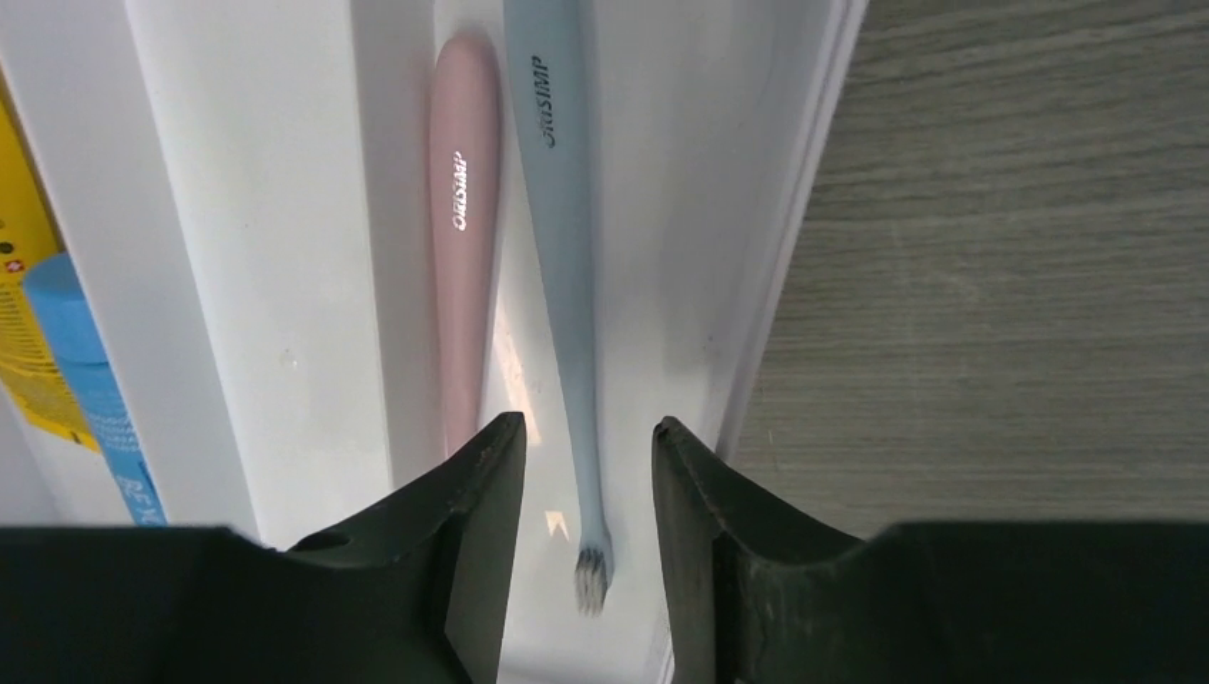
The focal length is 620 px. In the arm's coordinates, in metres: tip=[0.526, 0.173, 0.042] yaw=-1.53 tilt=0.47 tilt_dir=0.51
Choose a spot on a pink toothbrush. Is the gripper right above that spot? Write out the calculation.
Pink toothbrush: pixel (464, 117)
Going straight down, the gripper lands at: (603, 380)
Error right in the picture: about -0.031 m
Error up in the picture: about 0.068 m
Picture right, in the arm's axes = (cos(yaw), sin(yaw)) = (cos(-1.53), sin(-1.53)) = (0.041, -0.999)
Picture up, in the arm's axes = (-sin(yaw), cos(yaw)) = (0.999, 0.041)
Move = error right * picture right + error up * picture up = -0.031 * (0.041, -0.999) + 0.068 * (0.999, 0.041) = (0.067, 0.034) m
New position = tip + move = (0.526, 0.173) + (0.067, 0.034) = (0.593, 0.207) m
Distance to move = sqrt(0.067^2 + 0.034^2) = 0.075 m
Lined up (within 0.02 m)? 0.075 >= 0.02, so no
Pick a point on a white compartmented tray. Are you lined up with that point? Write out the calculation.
White compartmented tray: pixel (224, 114)
Going straight down, the gripper lands at: (603, 380)
Error right in the picture: about -0.098 m
Error up in the picture: about 0.067 m
Picture right, in the arm's axes = (cos(yaw), sin(yaw)) = (cos(-1.53), sin(-1.53)) = (0.041, -0.999)
Picture up, in the arm's axes = (-sin(yaw), cos(yaw)) = (0.999, 0.041)
Move = error right * picture right + error up * picture up = -0.098 * (0.041, -0.999) + 0.067 * (0.999, 0.041) = (0.063, 0.101) m
New position = tip + move = (0.526, 0.173) + (0.063, 0.101) = (0.589, 0.274) m
Distance to move = sqrt(0.063^2 + 0.101^2) = 0.119 m
Lined up (within 0.02 m)? 0.119 >= 0.02, so no
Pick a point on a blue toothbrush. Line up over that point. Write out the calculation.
Blue toothbrush: pixel (548, 71)
Going straight down, the gripper lands at: (603, 380)
Error right in the picture: about -0.010 m
Error up in the picture: about 0.077 m
Picture right, in the arm's axes = (cos(yaw), sin(yaw)) = (cos(-1.53), sin(-1.53)) = (0.041, -0.999)
Picture up, in the arm's axes = (-sin(yaw), cos(yaw)) = (0.999, 0.041)
Move = error right * picture right + error up * picture up = -0.010 * (0.041, -0.999) + 0.077 * (0.999, 0.041) = (0.077, 0.013) m
New position = tip + move = (0.526, 0.173) + (0.077, 0.013) = (0.603, 0.186) m
Distance to move = sqrt(0.077^2 + 0.013^2) = 0.078 m
Lined up before the move (within 0.02 m)? 0.078 >= 0.02, so no
